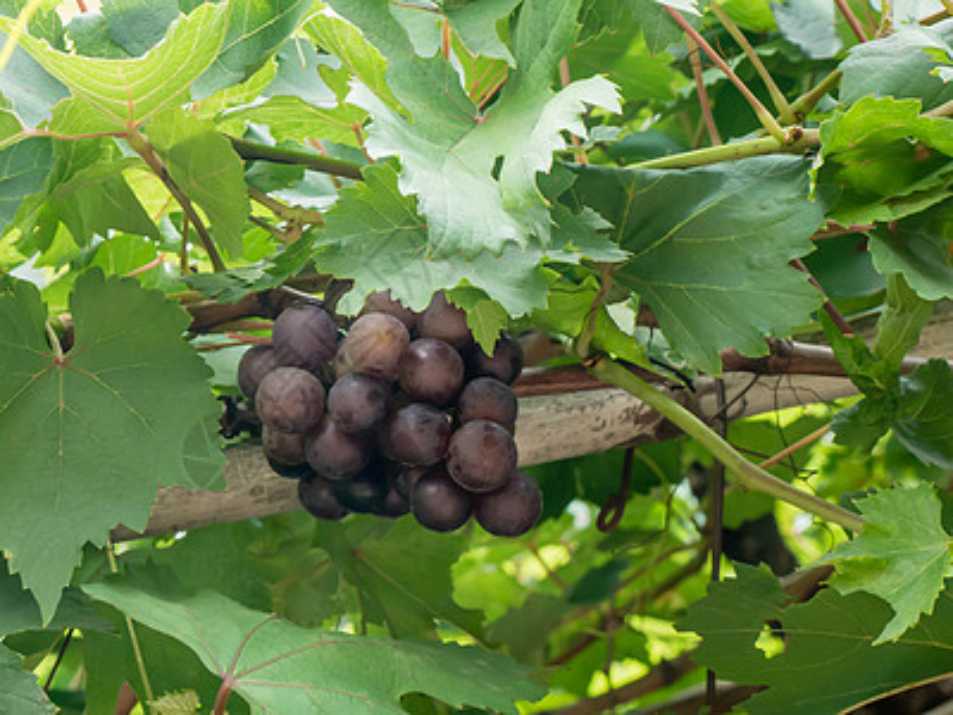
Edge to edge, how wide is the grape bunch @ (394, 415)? 11.3 cm
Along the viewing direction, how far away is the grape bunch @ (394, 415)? 52.8 cm
